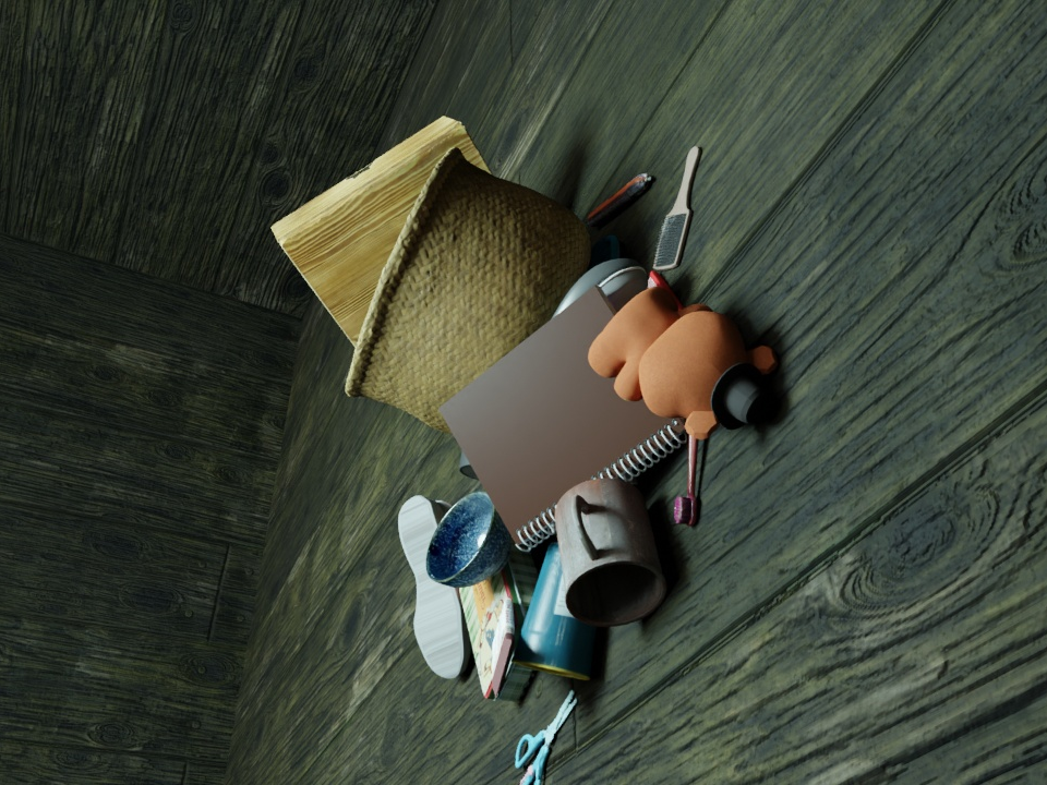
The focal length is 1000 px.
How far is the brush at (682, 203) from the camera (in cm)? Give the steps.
Edge pixels: (694, 145), (664, 272)
Real size across the line of sight ≈ 13.7 cm
Size in the image = sqrt((694 - 664)^2 + (272 - 145)^2) = 130 px
Depth = focal length * real size / size in the image = 1000 * 13.7 / 130 = 105.4 cm
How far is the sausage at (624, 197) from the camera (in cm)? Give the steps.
Edge pixels: (588, 226), (652, 175)
Real size across the line of sight ≈ 9.8 cm
Size in the image = sqrt((652 - 588)^2 + (226 - 175)^2) = 82 px
Depth = focal length * real size / size in the image = 1000 * 9.8 / 82 = 119.5 cm
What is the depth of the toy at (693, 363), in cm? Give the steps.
Edge pixels: (593, 340), (747, 424)
Real size across the line of sight ≈ 14.8 cm
Size in the image = sqrt((747 - 593)^2 + (424 - 340)^2) = 175 px
Depth = focal length * real size / size in the image = 1000 * 14.8 / 175 = 84.6 cm
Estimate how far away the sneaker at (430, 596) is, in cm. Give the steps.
Edge pixels: (420, 494), (444, 679)
Real size across the line of sight ≈ 24.3 cm
Size in the image = sqrt((444 - 420)^2 + (679 - 494)^2) = 187 px
Depth = focal length * real size / size in the image = 1000 * 24.3 / 187 = 129.9 cm
